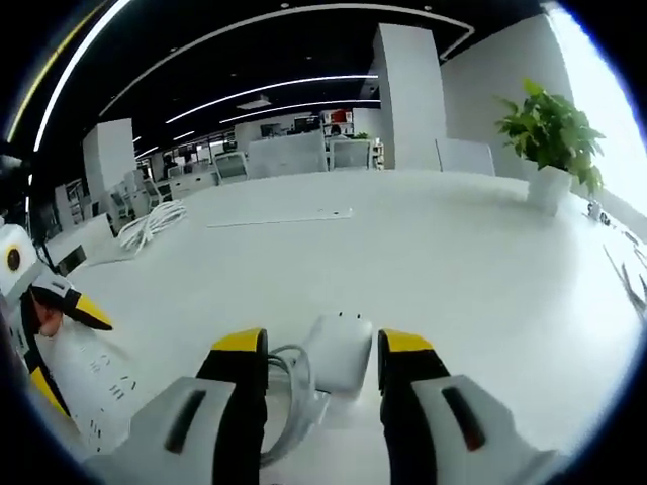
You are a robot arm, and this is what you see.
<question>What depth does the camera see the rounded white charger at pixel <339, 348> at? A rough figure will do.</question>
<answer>About 99 millimetres.</answer>
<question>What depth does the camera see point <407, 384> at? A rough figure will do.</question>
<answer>About 60 millimetres.</answer>
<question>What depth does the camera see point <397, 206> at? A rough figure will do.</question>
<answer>About 402 millimetres.</answer>
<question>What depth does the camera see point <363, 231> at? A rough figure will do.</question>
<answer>About 310 millimetres.</answer>
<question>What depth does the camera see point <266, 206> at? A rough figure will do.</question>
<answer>About 488 millimetres.</answer>
